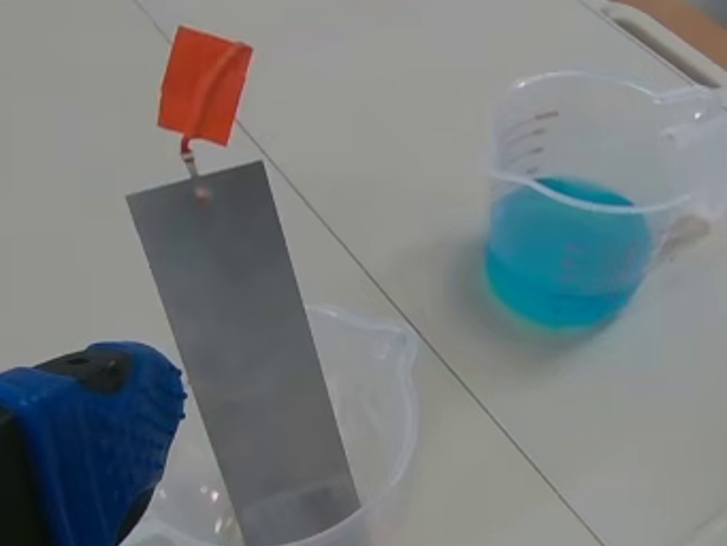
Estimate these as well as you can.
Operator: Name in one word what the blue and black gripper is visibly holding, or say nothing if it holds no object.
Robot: Nothing
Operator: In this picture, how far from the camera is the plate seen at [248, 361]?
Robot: The plate seen at [248, 361] sits about 285 mm away.
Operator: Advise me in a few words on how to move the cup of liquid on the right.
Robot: Keep it upright, move slowly
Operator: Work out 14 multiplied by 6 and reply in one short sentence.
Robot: 14 multiplied by 6 is 84.
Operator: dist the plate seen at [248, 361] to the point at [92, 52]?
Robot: They're about 311 mm apart.
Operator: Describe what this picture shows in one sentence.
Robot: A grey metal strip with an orange tab attached stands in a clear plastic container on a pale table, near a clear measuring cup of blue liquid and a blue and black gripper finger.
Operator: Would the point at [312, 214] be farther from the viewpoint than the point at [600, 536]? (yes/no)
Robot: Yes.
